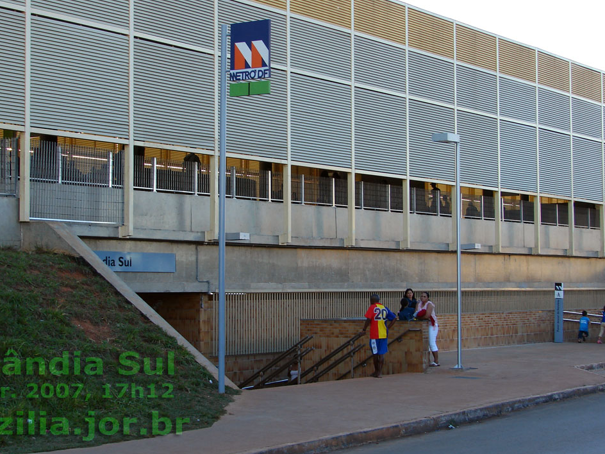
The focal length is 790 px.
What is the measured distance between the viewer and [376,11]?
27.4 m

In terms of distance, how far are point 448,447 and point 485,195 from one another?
22.9 m

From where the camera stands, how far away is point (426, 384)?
1599 cm

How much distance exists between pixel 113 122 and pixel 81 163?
1.36 metres

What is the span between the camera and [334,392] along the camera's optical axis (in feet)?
47.2

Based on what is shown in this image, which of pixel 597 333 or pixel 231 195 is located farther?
pixel 597 333

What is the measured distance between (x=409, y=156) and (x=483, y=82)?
19.0ft

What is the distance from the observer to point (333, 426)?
11.2m

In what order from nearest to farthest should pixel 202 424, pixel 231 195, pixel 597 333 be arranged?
pixel 202 424 < pixel 231 195 < pixel 597 333

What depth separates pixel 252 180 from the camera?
24056 millimetres

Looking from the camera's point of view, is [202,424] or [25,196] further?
[25,196]

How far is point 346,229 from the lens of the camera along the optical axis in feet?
86.3

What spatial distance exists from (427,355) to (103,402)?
919cm

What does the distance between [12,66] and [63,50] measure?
55.2 inches

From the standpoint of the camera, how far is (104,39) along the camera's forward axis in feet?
66.4

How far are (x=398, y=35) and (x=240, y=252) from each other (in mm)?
10361

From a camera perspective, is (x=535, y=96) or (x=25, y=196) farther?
(x=535, y=96)

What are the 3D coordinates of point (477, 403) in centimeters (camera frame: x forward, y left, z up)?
(1362, -301, -303)

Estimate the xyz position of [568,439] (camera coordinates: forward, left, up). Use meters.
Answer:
(10.95, -3.68, -2.94)

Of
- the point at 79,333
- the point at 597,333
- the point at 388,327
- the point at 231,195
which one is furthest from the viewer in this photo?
the point at 597,333

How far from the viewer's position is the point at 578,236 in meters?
35.9

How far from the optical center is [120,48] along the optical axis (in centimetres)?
2050

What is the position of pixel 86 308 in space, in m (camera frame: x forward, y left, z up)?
(14.53, 4.01, -1.52)
